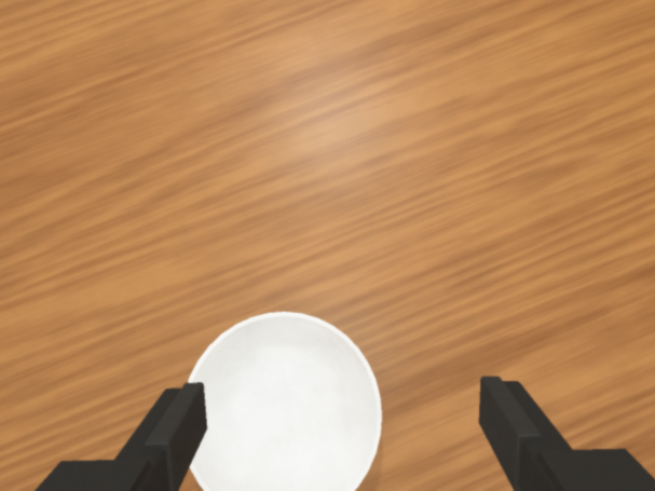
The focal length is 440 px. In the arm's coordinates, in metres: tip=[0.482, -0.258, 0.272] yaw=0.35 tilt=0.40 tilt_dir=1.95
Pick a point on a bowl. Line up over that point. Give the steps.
Bowl: at (286, 408)
Where the gripper would land: (344, 360)
Error right in the picture: about -0.051 m
Error up in the picture: about -0.040 m
Picture right, in the arm's axes = (cos(yaw), sin(yaw)) = (cos(0.35), sin(0.35)) = (0.939, 0.343)
Picture up, in the arm's axes = (-sin(yaw), cos(yaw)) = (-0.343, 0.939)
Move = error right * picture right + error up * picture up = -0.051 * (0.939, 0.343) + (-0.040) * (-0.343, 0.939) = (-0.034, -0.055) m
Goal = tip + move = (0.482, -0.258) + (-0.034, -0.055) = (0.448, -0.313) m
Length of the move = sqrt((-0.034)^2 + (-0.055)^2) = 0.065 m
Already lined up (within 0.02 m)? 0.065 >= 0.02, so no
